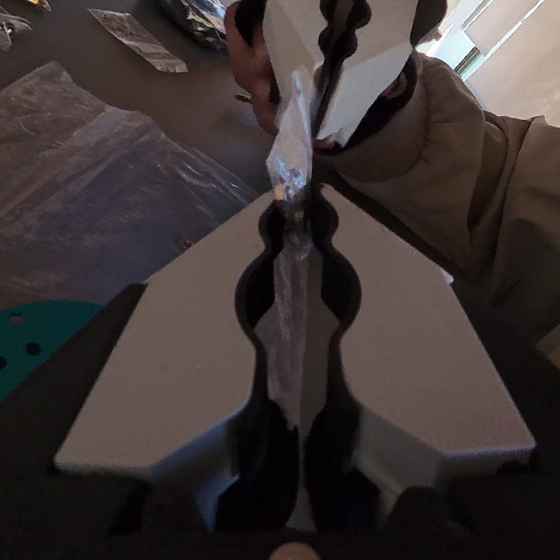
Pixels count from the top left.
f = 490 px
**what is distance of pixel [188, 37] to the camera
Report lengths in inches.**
15.0 in

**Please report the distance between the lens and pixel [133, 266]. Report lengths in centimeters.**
20.6 cm

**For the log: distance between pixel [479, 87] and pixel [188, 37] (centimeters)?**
436.8 cm

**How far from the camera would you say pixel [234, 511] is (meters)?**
0.168 m

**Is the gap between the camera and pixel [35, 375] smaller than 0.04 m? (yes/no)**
no

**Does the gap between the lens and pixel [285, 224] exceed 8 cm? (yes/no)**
yes

